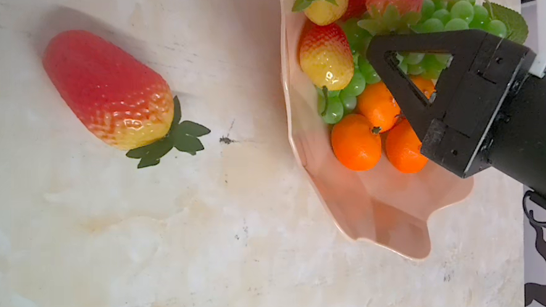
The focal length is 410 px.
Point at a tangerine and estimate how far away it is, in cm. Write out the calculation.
Pixel: (353, 134)
Endpoints: (339, 122), (374, 166)
Span in the image = √((374 − 339)² + (166 − 122)²) = 56 px
Physical span ≈ 4.2 cm
Depth = focal length × physical span ÷ span in the image = 410 × 4.2 ÷ 56 = 30.8 cm
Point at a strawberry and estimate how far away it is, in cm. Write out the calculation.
Pixel: (119, 97)
Endpoints: (96, 135), (146, 67)
Span in the image = √((146 − 96)² + (135 − 67)²) = 84 px
Physical span ≈ 3.8 cm
Depth = focal length × physical span ÷ span in the image = 410 × 3.8 ÷ 84 = 18.5 cm
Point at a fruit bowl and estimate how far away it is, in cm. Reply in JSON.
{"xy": [382, 203], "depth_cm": 33.7}
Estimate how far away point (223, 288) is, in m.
0.258
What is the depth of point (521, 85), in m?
0.203
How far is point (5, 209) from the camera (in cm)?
17.9
